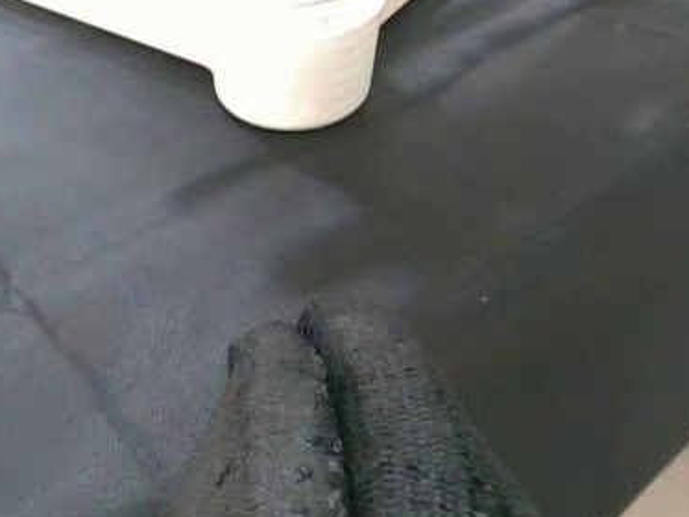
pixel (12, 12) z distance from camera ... 29.7 cm.
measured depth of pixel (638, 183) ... 22.7 cm.
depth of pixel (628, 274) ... 22.1 cm.
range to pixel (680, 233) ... 23.5 cm.
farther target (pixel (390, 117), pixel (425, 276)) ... Pixel (390, 117).
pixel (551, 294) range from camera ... 20.4 cm.
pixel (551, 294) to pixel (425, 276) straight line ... 3.4 cm.
